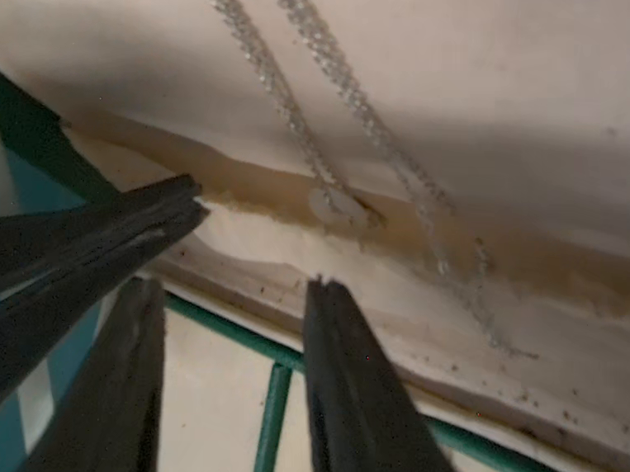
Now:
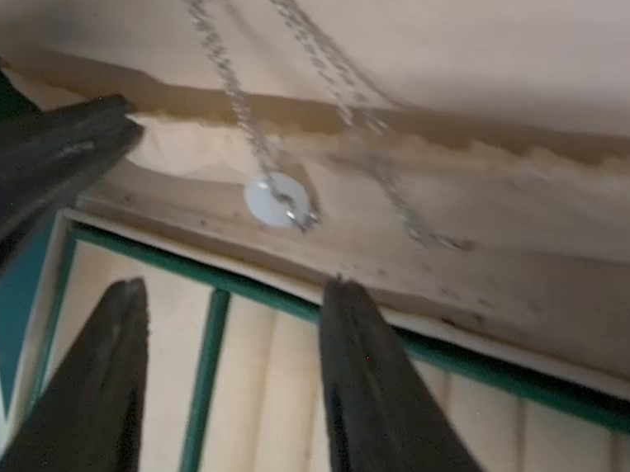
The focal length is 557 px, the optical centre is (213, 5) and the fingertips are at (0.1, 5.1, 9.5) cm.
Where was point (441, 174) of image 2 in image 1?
[537, 308]
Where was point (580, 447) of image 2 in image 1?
out of view
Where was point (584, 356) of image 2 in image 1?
out of view
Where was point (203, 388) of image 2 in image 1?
[266, 453]
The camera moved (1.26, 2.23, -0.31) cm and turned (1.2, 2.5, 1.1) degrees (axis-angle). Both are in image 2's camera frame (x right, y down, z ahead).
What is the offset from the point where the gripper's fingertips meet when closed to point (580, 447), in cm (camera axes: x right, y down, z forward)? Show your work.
Same point in image 1: out of view, so can't triangulate
Depth ~ 11.7 cm
Right of the camera ~ 7.7 cm
Down from the camera ~ 8.7 cm
From the fingertips = (right, down, depth) - fingertips = (7.7, 8.7, 11.7) - (0.1, 5.1, 9.5) = (7.6, 3.6, 2.2) cm
Between the fingers? no
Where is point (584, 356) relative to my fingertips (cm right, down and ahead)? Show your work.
Same point in image 1: out of view, so can't triangulate
Depth ~ 12.3 cm
Right of the camera ~ 8.2 cm
Down from the camera ~ 7.3 cm
From the fingertips = (right, down, depth) - fingertips = (8.2, 7.3, 12.3) - (0.1, 5.1, 9.5) = (8.1, 2.2, 2.8) cm
Between the fingers? no
